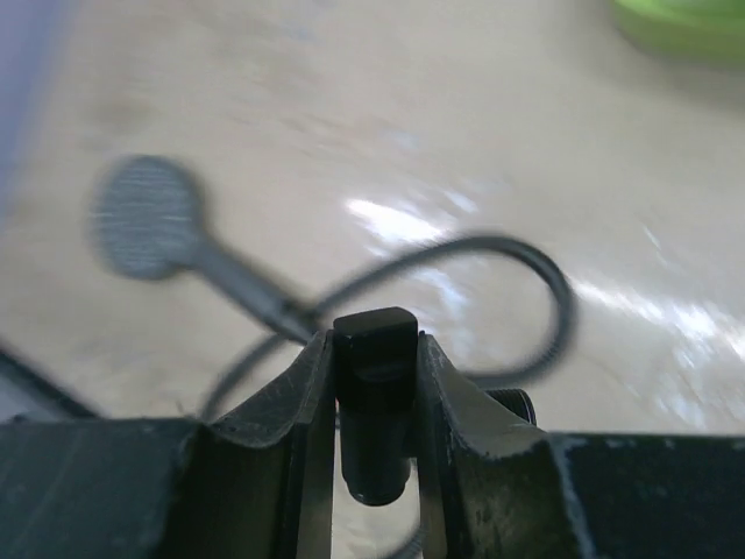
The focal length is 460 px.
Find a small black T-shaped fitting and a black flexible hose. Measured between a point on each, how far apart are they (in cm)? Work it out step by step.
Small black T-shaped fitting: pixel (376, 340), depth ≈ 13.3 cm
Black flexible hose: pixel (529, 372), depth ≈ 30.6 cm
Offset in the image plane ≈ 10.8 cm
Depth offset = 30.6 - 13.3 = 17.3 cm
Distance = √(offset in the image plane² + depth offset²) = √(10.8² + 17.3²) = 20.4 cm
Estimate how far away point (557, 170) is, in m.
0.321
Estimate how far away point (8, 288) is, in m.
0.541
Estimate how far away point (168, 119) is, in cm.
46.7
